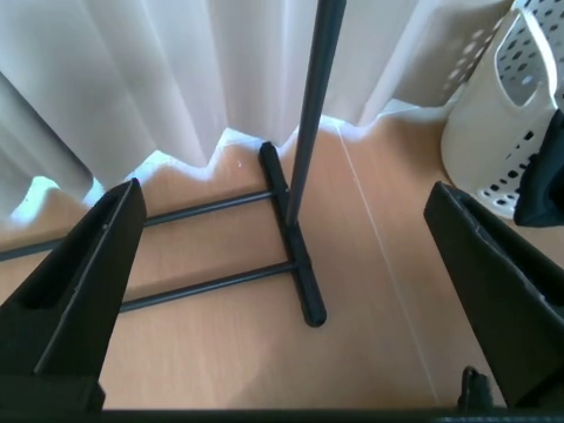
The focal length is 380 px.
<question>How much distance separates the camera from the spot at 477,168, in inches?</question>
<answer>30.2</answer>
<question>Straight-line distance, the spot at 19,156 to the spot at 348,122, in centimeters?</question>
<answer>69.6</answer>
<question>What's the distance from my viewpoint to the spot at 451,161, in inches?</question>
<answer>33.5</answer>
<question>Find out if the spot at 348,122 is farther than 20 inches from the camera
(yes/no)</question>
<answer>yes</answer>
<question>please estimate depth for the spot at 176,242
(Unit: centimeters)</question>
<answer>79.5</answer>
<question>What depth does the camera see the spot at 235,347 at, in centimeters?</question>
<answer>72.2</answer>
